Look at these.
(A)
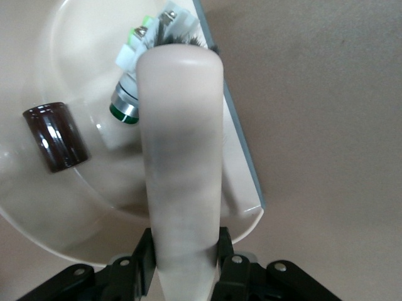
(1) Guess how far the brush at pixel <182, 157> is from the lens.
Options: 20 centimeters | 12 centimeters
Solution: 12 centimeters
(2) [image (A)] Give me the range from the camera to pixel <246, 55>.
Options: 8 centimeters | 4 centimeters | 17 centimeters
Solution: 17 centimeters
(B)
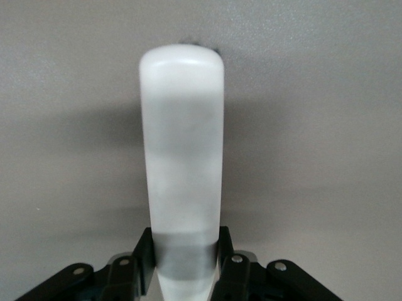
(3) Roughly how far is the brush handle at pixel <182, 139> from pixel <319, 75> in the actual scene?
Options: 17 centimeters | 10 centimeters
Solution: 10 centimeters
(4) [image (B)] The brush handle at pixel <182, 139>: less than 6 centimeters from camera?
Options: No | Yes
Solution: No
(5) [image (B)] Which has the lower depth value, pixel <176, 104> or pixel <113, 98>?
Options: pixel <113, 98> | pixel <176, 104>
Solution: pixel <176, 104>
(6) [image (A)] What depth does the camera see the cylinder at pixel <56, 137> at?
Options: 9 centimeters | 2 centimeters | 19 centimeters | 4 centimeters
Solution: 19 centimeters
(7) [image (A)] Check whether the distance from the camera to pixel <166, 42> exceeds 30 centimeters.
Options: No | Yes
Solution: No
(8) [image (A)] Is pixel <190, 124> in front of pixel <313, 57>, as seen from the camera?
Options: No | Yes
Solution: Yes
